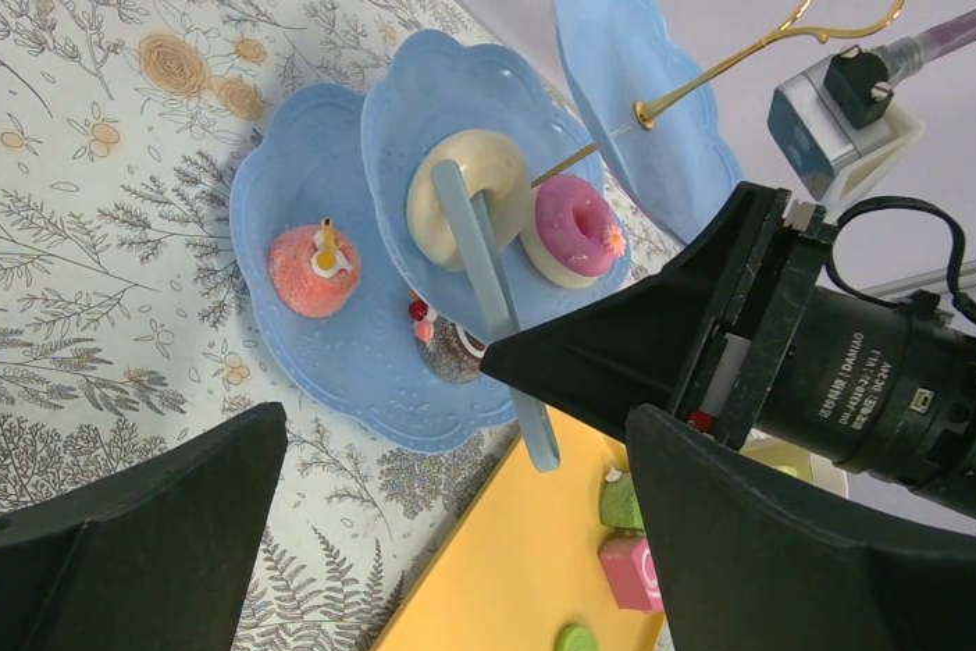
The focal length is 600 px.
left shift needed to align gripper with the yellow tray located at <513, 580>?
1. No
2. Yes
1.
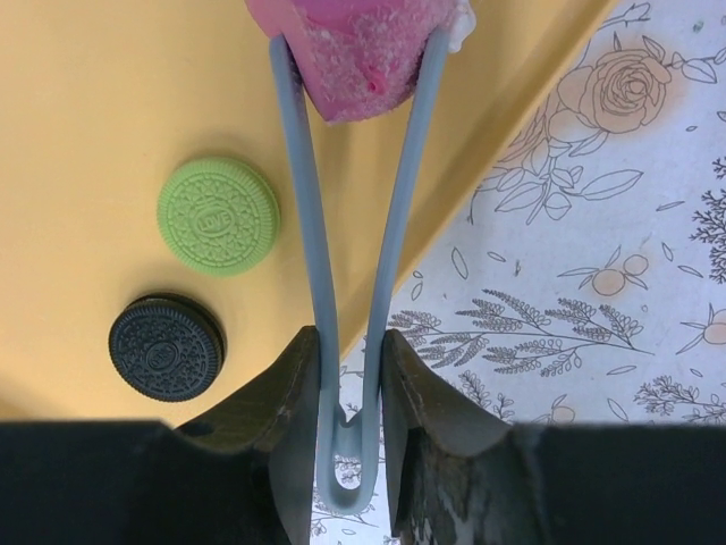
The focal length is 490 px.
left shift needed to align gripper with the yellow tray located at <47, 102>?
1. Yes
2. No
1.
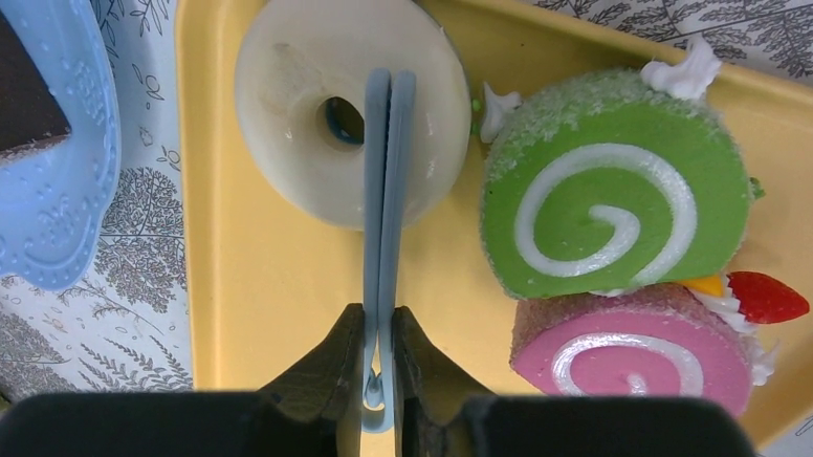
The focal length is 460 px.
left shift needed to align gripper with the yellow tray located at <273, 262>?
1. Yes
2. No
1.
